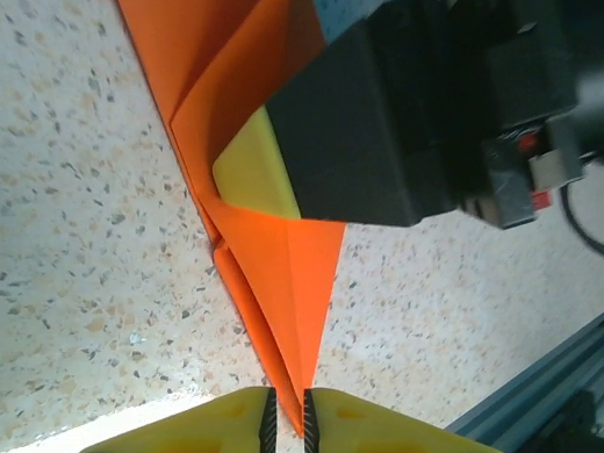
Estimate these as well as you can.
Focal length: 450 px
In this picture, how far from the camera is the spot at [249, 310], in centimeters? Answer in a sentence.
The camera sees the spot at [249, 310] at a depth of 17.0 cm.

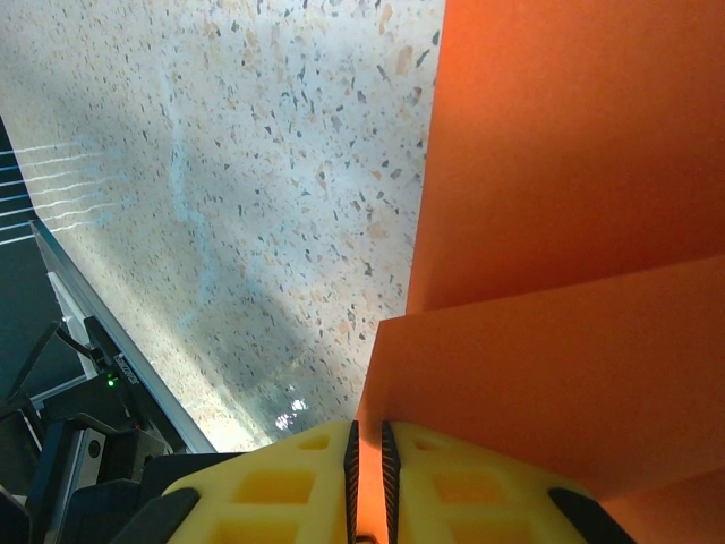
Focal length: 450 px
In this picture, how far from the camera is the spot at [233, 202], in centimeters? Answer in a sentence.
The camera sees the spot at [233, 202] at a depth of 14.7 cm.

